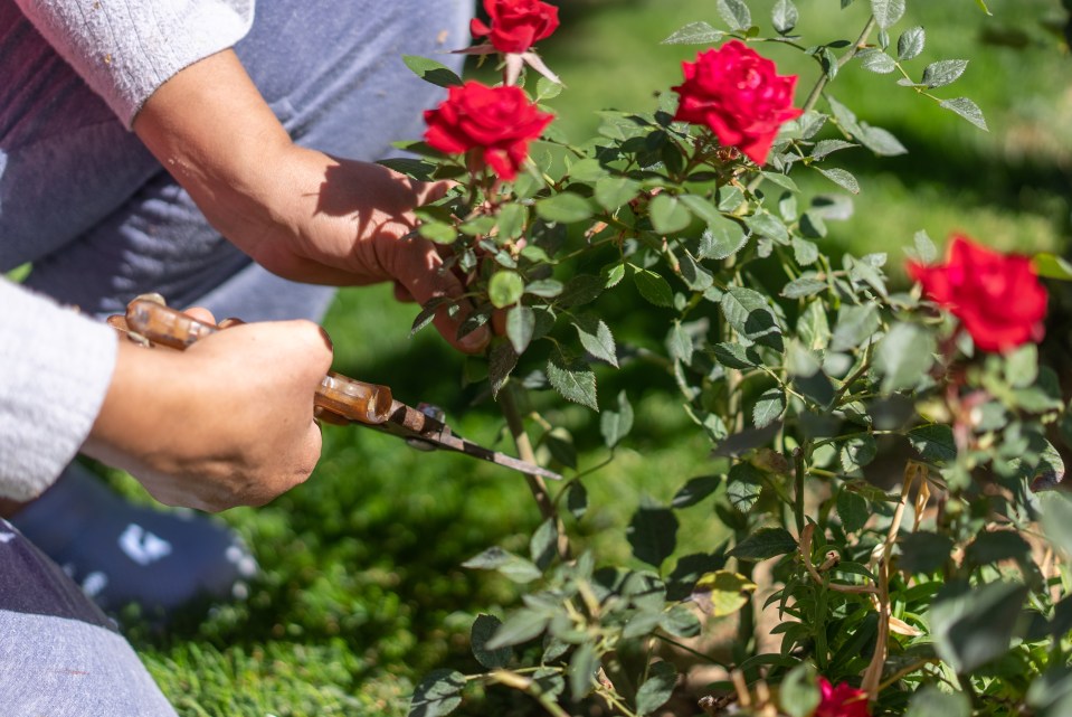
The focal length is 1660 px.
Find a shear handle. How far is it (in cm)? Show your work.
Pixel: (325, 395)
Opposite edges: (126, 310), (390, 413)
Apparent size = √((390 - 126)² + (413 - 310)²) = 283 px
Real size ≈ 11.8 cm
Depth = focal length × real size / apparent size = 1660 × 11.8 / 283 = 69.2 cm
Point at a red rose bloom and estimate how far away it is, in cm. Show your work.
Pixel: (987, 293)
Opposite edges: (909, 262), (1042, 328)
Apparent size = √((1042 - 909)² + (328 - 262)²) = 148 px
Real size ≈ 5.0 cm
Depth = focal length × real size / apparent size = 1660 × 5.0 / 148 = 56.1 cm
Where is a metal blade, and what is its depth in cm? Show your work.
Pixel: (448, 441)
Opposite edges: (366, 425), (560, 479)
Apparent size = √((560 - 366)² + (479 - 425)²) = 201 px
Real size ≈ 8.9 cm
Depth = focal length × real size / apparent size = 1660 × 8.9 / 201 = 73.5 cm
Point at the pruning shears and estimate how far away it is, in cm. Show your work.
Pixel: (329, 395)
Opposite edges: (111, 318), (560, 479)
Apparent size = √((560 - 111)² + (479 - 318)²) = 477 px
Real size ≈ 20.0 cm
Depth = focal length × real size / apparent size = 1660 × 20.0 / 477 = 69.6 cm
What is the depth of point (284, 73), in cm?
86.8
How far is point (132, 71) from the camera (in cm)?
75.5
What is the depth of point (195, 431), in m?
0.631
